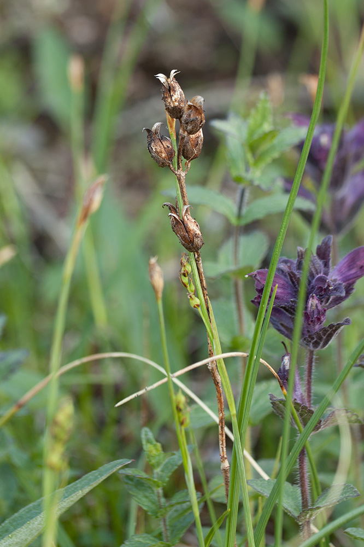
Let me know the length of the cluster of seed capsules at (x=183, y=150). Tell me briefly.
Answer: Roughly 38 mm at its longest.
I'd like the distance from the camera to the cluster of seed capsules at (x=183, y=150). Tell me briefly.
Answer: Roughly 166 mm.
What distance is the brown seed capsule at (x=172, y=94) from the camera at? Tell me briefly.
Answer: Looks like 160 mm.
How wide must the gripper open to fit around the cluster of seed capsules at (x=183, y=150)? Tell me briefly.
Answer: Probably around 10 mm.
